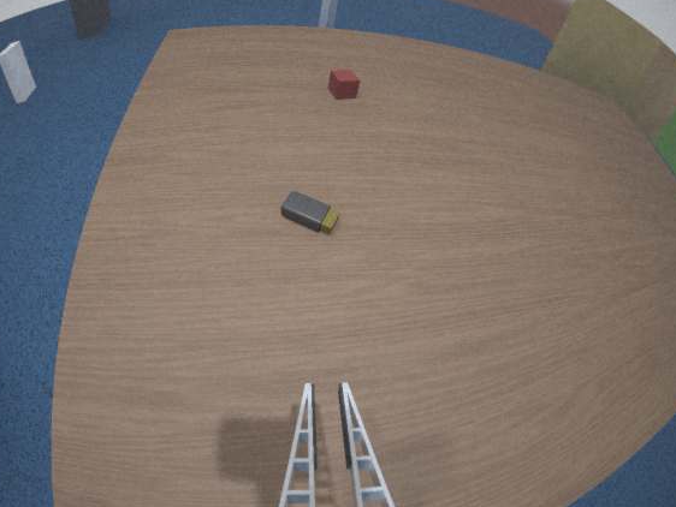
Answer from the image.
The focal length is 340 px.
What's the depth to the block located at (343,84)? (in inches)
about 17.1 in
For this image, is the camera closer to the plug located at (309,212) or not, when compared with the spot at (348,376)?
no
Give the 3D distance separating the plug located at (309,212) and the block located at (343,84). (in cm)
about 23.2 cm
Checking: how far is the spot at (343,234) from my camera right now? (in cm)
about 33.0 cm
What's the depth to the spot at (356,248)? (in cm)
about 32.5 cm
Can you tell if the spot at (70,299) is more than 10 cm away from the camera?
yes
